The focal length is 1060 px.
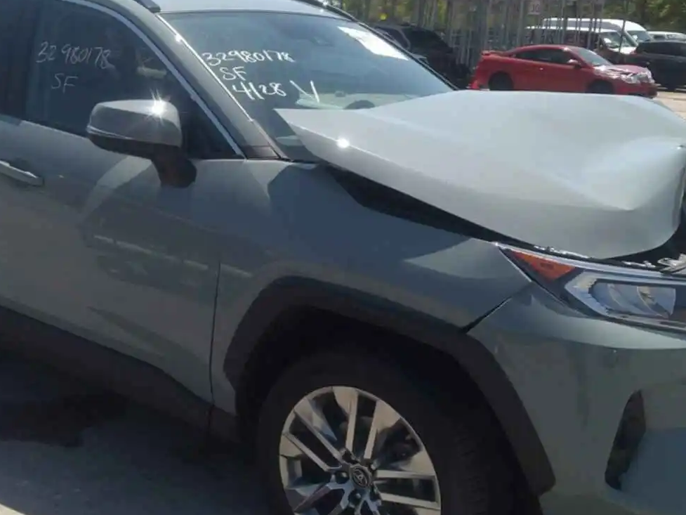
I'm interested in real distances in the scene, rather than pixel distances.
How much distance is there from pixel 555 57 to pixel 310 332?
24788 millimetres

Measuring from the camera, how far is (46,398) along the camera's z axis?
480cm

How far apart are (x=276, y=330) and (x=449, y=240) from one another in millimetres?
665

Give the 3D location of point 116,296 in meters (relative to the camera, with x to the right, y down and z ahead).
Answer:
(-0.81, 0.14, 3.75)

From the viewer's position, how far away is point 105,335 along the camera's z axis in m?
3.84

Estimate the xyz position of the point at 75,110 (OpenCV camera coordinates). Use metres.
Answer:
(-1.01, -0.56, 3.96)

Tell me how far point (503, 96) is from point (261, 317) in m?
1.39

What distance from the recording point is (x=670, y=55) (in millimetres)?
34708

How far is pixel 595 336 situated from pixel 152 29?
1.97 meters

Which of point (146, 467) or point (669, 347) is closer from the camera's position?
point (669, 347)

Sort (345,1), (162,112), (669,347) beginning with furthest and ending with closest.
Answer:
(345,1)
(162,112)
(669,347)

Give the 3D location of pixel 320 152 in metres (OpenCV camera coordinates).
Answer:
(-0.07, -0.32, 3.24)

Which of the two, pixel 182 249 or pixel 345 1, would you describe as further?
pixel 345 1

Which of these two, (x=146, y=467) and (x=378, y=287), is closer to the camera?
(x=378, y=287)

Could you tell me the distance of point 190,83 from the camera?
3.69 metres

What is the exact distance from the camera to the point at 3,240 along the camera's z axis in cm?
409

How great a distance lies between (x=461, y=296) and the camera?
9.78ft

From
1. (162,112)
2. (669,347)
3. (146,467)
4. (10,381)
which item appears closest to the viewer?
(669,347)

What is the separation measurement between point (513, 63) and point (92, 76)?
23.9m

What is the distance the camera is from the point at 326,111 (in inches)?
143

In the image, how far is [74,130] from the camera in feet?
12.9

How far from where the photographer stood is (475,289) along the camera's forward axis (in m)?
2.97

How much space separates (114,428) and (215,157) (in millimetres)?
1550
